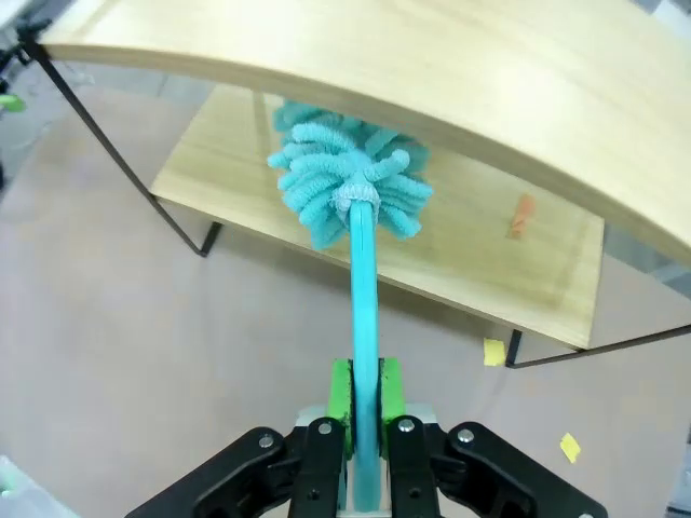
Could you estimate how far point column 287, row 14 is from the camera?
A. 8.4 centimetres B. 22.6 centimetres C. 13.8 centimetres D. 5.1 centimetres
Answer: C.
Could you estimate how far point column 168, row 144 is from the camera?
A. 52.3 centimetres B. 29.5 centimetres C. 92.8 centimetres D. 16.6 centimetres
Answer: A.
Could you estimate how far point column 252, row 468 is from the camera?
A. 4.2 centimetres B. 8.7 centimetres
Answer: B.
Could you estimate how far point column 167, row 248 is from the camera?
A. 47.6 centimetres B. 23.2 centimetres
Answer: A.
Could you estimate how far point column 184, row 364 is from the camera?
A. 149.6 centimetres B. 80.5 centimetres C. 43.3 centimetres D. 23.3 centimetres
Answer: C.
